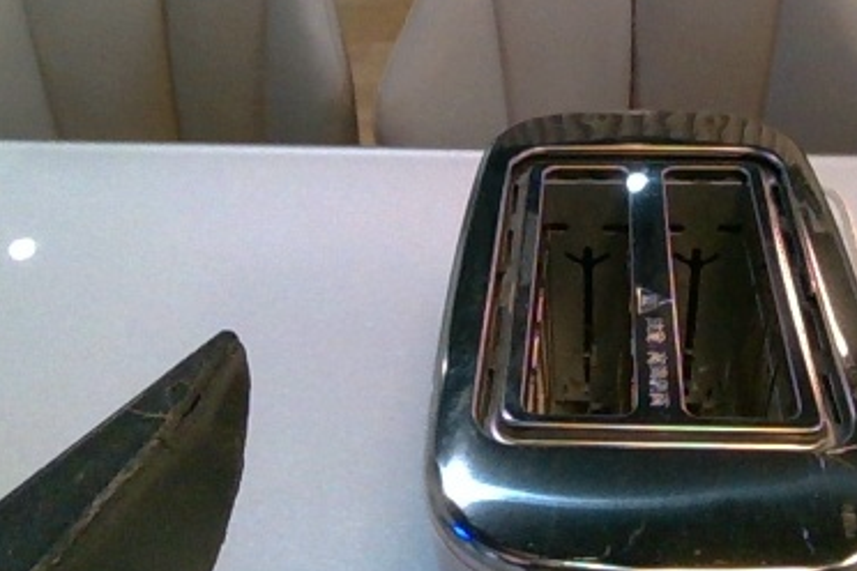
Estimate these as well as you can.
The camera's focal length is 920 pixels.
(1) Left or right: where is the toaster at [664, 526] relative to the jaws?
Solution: To bring the tool in line with the toaster at [664, 526], nudge it right.
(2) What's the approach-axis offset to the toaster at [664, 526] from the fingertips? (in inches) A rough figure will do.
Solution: The forward offset of the toaster at [664, 526] from the gripper's fingertips along the gripper's pointing direction is 4 in.
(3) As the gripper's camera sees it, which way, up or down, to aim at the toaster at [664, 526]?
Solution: For pointing at the toaster at [664, 526], the required shift in the wrist image is down.
